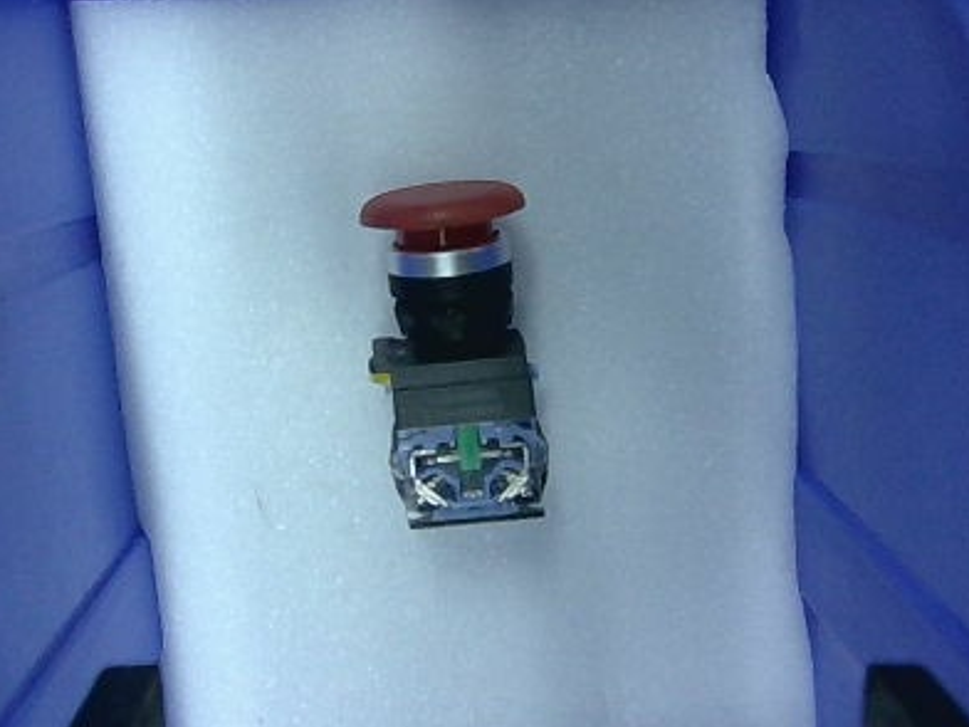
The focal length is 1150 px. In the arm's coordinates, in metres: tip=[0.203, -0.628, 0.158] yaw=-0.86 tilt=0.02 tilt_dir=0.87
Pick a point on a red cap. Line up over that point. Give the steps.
Red cap: pixel (441, 216)
Spot straight below the gripper: (492, 480)
Offset right in the picture ≈ -0.010 m
Offset up in the picture ≈ 0.062 m
Picture right, in the arm's axes = (cos(yaw), sin(yaw)) = (cos(-0.86), sin(-0.86)) = (0.652, -0.758)
Picture up, in the arm's axes = (-sin(yaw), cos(yaw)) = (0.758, 0.652)
Move = offset right * picture right + offset up * picture up = -0.010 * (0.652, -0.758) + 0.062 * (0.758, 0.652) = (0.040, 0.048) m
Target = tip + move = (0.203, -0.628) + (0.040, 0.048) = (0.243, -0.580) m
Length of the move = sqrt(0.040^2 + 0.048^2) = 0.062 m
Lined up before the move (within 0.02 m)? 0.062 >= 0.02, so no
